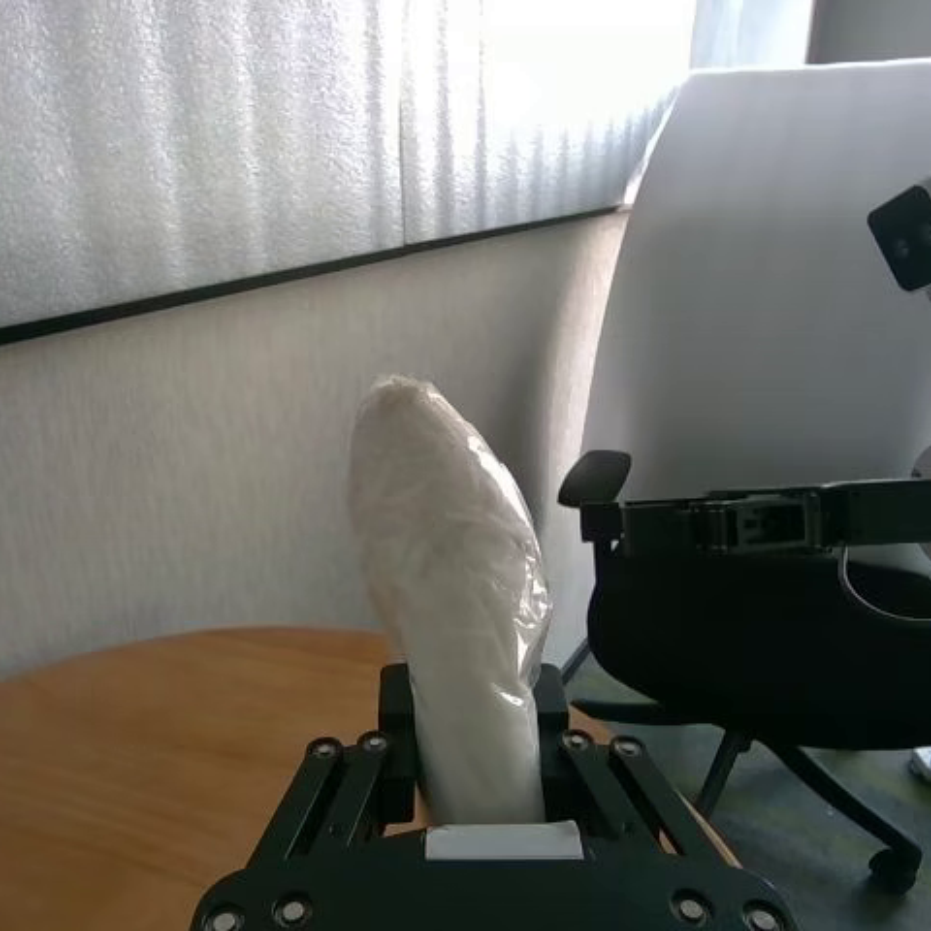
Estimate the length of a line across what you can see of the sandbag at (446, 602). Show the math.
True span ≈ 3.8 cm
Endpoints: (379, 616), (546, 582)
Apparent span = √((546 − 379)² + (616 − 582)²) = 170 px
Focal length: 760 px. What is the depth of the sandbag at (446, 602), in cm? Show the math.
Depth = focal length × true span ÷ apparent span = 760 × 3.8 ÷ 170 = 17.0 cm
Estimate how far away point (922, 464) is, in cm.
33.0
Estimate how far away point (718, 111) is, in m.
1.318
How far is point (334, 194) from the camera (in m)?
0.736
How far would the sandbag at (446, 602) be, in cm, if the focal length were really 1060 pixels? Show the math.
Depth = focal length × true span ÷ apparent span = 1060 × 3.8 ÷ 170 = 23.7 cm
